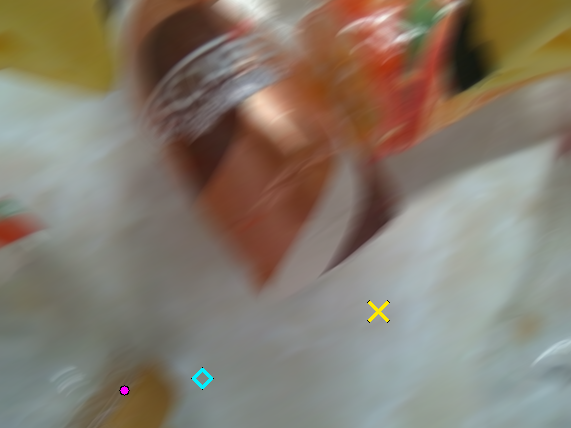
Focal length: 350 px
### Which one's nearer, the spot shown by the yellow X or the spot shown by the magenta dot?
the spot shown by the magenta dot

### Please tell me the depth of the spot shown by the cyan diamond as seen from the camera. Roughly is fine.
approx. 15 centimetres

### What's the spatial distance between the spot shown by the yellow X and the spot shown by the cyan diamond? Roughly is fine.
approx. 8 centimetres

